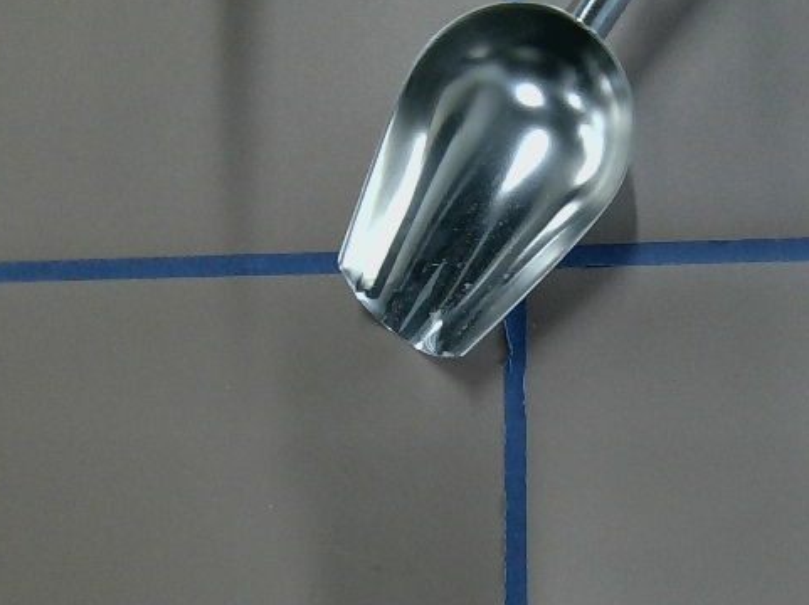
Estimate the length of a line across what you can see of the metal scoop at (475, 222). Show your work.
Real span ≈ 14.8 cm
Endpoints: (422, 351), (563, 13)
Span in the image = √((563 - 422)² + (351 - 13)²) = 366 px
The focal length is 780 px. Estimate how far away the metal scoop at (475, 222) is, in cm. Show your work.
Depth = focal length × real span / span in the image = 780 × 14.8 / 366 = 31.5 cm
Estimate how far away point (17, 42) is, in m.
0.38
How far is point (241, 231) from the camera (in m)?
0.36
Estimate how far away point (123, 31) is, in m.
0.37
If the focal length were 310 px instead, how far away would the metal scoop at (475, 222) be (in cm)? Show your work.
Depth = focal length × real span / span in the image = 310 × 14.8 / 366 = 12.5 cm
